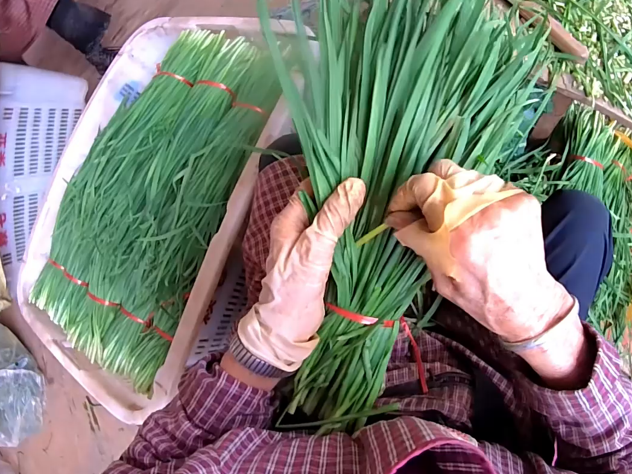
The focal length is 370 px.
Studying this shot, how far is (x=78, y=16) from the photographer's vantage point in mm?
947

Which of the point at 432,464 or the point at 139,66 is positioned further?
the point at 139,66

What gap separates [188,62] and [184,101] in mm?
83

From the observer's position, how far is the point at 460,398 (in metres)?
0.324

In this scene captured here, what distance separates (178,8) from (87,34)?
1.231 feet

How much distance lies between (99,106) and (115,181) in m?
0.240

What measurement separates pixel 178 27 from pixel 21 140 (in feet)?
1.668

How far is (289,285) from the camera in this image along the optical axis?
0.848ft

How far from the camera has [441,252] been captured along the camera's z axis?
19.5 centimetres

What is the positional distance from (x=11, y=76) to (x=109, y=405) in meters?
0.792

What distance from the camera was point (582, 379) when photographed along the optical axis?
0.199m

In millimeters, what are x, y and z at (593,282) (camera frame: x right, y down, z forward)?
(325, 50, 344)

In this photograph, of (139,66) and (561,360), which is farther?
(139,66)

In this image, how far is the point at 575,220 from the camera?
350 millimetres

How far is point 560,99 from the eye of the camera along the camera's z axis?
0.523 meters

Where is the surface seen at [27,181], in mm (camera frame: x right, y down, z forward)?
(-748, -152, 739)

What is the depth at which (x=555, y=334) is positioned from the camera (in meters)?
0.197

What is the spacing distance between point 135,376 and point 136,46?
2.199 feet

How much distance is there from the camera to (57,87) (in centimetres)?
77.2

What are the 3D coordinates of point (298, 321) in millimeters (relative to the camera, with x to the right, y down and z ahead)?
(-12, 60, 259)
